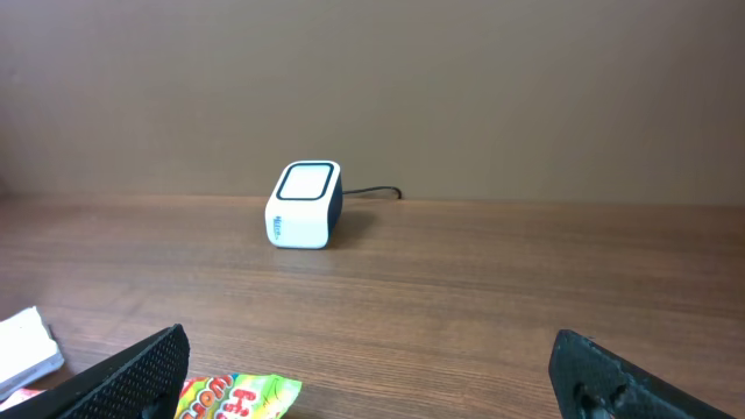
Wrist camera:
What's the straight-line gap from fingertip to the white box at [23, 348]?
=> 411 mm
